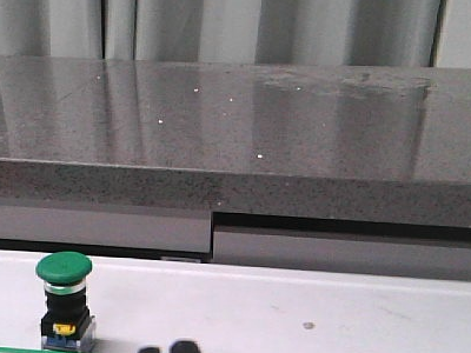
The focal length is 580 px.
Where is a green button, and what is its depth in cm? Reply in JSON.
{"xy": [62, 267], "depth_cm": 39.4}
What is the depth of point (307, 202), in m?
0.512
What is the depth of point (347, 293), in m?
0.511
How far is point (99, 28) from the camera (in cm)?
99.8
